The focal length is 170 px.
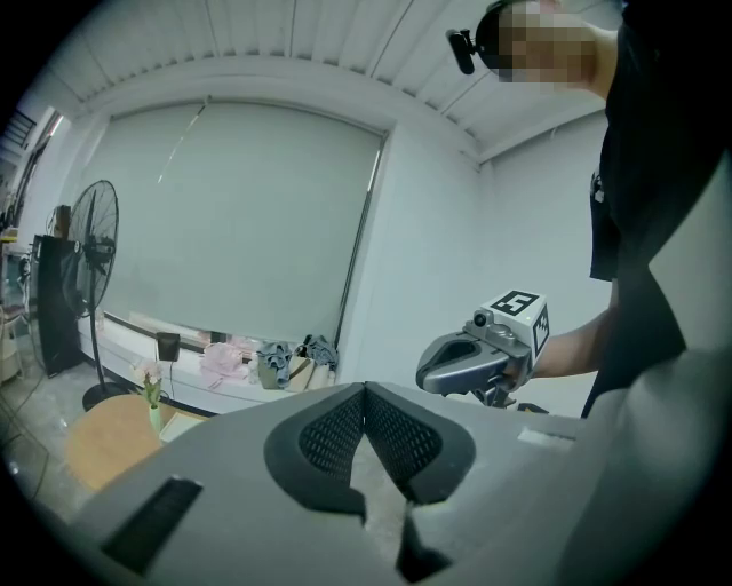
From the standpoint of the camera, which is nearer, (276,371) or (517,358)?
(517,358)

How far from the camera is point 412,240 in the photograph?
48.18 inches

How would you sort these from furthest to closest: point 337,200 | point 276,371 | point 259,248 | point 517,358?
point 337,200, point 259,248, point 276,371, point 517,358

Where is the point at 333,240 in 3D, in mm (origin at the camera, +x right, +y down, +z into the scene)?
(-252, -409, 1308)

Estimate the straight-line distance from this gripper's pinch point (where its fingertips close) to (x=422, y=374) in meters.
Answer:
0.094

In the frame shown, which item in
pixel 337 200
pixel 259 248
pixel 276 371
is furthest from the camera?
pixel 337 200

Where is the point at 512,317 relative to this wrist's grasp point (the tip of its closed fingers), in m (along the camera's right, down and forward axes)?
(0.180, -0.022, 0.070)

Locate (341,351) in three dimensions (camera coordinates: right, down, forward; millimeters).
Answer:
(-175, 426, 1205)

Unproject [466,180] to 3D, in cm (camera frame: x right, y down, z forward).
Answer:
(99.7, -112.3, 139.3)

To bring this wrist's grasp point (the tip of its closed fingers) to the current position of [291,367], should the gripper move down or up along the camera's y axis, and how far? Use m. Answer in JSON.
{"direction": "down", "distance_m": 0.436}

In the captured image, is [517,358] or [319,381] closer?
[517,358]

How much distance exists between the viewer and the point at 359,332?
1.138 metres

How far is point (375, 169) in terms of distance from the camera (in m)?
1.352

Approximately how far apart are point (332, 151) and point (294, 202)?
0.576m

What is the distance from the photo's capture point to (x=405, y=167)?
1.185 meters

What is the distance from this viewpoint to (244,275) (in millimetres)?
1108

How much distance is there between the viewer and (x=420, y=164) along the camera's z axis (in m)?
1.224

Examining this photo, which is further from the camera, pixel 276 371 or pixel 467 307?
pixel 467 307

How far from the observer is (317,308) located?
1319 millimetres

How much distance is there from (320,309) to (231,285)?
70.1 cm

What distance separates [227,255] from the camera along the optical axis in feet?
3.443

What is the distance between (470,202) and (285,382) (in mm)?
2159

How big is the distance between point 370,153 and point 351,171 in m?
0.282

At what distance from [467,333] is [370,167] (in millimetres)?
1623

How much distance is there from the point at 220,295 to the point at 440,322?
1.724 m

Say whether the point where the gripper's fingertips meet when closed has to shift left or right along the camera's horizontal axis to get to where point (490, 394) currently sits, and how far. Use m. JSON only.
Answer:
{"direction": "right", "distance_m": 0.154}

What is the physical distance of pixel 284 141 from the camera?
1.079 m
